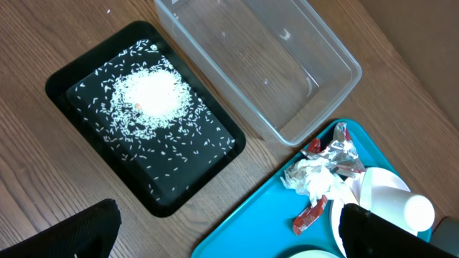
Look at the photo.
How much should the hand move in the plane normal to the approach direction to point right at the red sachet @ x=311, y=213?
To center the red sachet @ x=311, y=213 on the tool axis, the gripper moves 143 mm right and 241 mm down.
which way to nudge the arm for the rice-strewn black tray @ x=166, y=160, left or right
I'd say left.
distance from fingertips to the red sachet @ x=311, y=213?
363 mm away.
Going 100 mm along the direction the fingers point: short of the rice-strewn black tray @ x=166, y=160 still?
yep
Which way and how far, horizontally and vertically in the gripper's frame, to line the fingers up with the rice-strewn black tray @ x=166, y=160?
Move the gripper 106 mm left and 144 mm down.
